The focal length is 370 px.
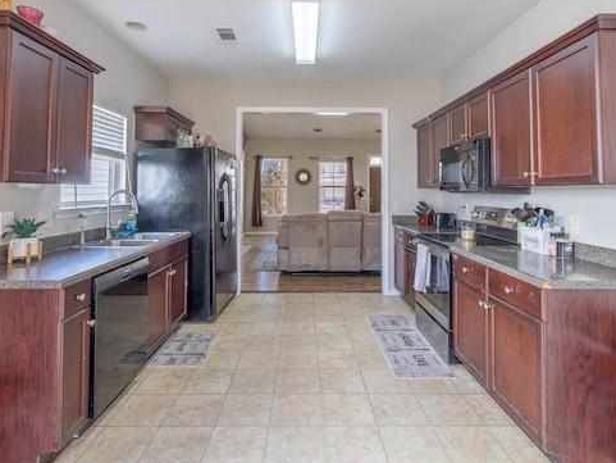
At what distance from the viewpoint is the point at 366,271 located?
233 inches

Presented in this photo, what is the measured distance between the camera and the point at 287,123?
8308 mm

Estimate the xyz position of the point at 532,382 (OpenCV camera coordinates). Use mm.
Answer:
(1106, 743, 1870)

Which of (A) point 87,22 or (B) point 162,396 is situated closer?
(B) point 162,396

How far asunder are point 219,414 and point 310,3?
2.82 m

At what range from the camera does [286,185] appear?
1055 cm

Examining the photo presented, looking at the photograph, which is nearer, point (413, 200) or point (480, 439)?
point (480, 439)

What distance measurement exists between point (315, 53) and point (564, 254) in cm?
280

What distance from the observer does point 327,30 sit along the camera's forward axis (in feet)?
10.6

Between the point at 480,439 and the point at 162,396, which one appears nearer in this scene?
the point at 480,439

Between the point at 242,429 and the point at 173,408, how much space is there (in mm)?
494

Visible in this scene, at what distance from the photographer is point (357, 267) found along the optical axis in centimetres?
586

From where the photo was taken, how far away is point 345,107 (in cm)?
470

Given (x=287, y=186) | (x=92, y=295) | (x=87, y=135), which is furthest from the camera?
(x=287, y=186)

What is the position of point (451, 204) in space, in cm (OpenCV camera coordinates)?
(172, -33, 444)

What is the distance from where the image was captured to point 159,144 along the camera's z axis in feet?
13.3

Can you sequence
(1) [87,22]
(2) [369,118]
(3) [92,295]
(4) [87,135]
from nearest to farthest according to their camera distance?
1. (3) [92,295]
2. (4) [87,135]
3. (1) [87,22]
4. (2) [369,118]

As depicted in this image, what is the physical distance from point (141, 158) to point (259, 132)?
20.5 ft

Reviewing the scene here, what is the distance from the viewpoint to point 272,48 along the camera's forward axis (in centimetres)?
359

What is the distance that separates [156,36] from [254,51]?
92 centimetres

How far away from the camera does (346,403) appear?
7.65ft

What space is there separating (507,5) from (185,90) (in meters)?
3.59

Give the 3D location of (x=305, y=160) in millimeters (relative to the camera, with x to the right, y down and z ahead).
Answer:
(-78, -2023, 10457)
